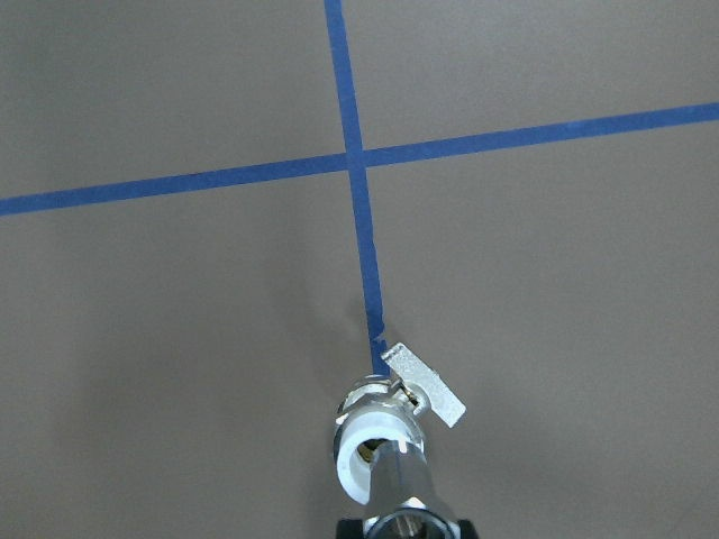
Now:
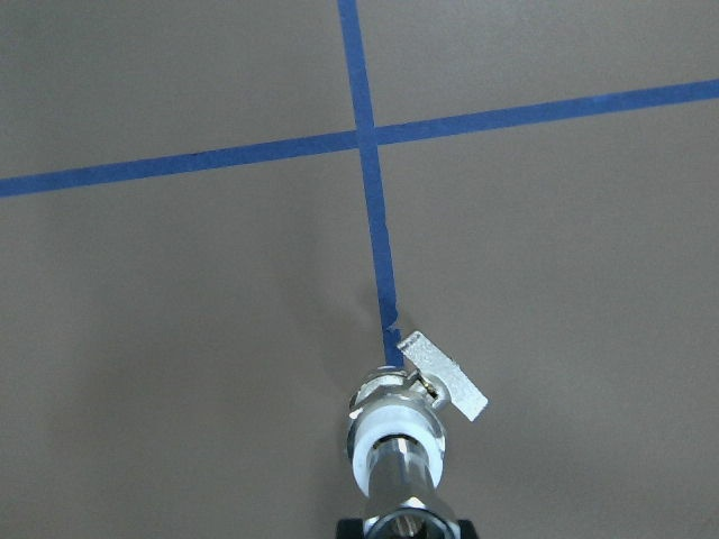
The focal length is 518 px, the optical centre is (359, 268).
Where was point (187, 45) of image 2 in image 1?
[187, 72]
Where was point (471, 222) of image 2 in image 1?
[453, 240]
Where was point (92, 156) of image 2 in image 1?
[97, 176]
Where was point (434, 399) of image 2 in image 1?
[415, 406]
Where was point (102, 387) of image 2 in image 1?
[105, 394]
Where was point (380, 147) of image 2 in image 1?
[368, 169]
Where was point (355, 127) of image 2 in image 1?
[345, 150]
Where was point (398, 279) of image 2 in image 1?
[384, 292]
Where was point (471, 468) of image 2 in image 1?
[452, 472]
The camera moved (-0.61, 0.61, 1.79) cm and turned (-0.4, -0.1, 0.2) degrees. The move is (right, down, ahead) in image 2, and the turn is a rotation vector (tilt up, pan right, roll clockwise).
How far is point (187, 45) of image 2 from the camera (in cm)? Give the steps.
In image 1: (187, 72)
Lens distortion: small
Without the rotation = (187, 72) rotated by (0.4, 0.1, -0.2) degrees = (187, 69)
Shift in y = 69 − 45 = 24 px
Pixels from centre = 69 − 268 = -199 px
Depth = (focal length × move down − pixels from centre × move ahead) ÷ shift = (518 × 0.61 − (-199) × 1.79) ÷ 24 = (315.98 − (-356.21)) ÷ 24 = 672.19 ÷ 24 = 28.0 cm
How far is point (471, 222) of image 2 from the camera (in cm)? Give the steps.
In image 1: (453, 240)
Lens distortion: small
Without the rotation = (453, 240) rotated by (0.4, 0.1, -0.2) degrees = (454, 236)
Shift in x = 454 − 471 = -17 px
Pixels from centre = 454 − 359 = 95 px
Depth = (focal length × move right − pixels from centre × move ahead) ÷ shift = (518 × (-0.61) − 95 × 1.79) ÷ (-17) = (-315.98 − 170.05) ÷ (-17) = -486.03 ÷ (-17) = 28.6 cm
